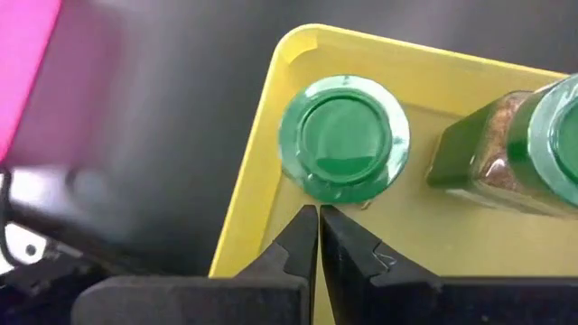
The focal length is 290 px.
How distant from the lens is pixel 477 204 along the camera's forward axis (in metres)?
0.187

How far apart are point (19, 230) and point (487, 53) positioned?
1.182 feet

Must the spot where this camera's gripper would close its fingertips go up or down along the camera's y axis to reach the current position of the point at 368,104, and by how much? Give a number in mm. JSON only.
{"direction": "up", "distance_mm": 39}

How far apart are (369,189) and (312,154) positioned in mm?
21

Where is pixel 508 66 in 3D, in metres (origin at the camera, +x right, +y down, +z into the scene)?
(0.097, -0.044, 0.129)

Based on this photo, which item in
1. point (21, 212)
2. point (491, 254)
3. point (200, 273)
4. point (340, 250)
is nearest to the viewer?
point (340, 250)

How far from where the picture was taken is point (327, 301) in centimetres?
20.2

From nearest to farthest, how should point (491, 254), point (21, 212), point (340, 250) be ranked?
point (340, 250), point (491, 254), point (21, 212)

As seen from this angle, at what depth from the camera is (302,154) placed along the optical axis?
94 mm

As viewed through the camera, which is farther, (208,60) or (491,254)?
(208,60)

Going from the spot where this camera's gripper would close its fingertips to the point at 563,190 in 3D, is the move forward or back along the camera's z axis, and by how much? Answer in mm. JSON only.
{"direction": "back", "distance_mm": 25}

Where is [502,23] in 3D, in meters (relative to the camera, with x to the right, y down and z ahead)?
(0.141, -0.094, 0.193)

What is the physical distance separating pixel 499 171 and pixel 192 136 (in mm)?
193

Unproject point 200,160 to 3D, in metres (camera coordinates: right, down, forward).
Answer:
(-0.069, -0.004, 0.221)

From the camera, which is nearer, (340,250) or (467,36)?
(340,250)

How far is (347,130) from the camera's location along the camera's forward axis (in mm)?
93

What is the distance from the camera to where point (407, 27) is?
203 millimetres

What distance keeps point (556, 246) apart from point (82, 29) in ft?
1.263

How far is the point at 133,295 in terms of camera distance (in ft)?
0.113

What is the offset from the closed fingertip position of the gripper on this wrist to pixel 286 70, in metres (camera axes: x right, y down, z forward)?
(-0.013, -0.072, 0.055)

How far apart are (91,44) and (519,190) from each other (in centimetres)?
30.5

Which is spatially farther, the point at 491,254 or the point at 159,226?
the point at 159,226

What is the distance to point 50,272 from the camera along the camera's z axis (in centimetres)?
17.9

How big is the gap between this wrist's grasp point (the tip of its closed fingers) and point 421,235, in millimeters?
117

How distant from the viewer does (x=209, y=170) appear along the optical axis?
22.0cm

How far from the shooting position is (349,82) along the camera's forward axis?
9.7cm

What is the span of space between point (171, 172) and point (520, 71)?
8.76 inches
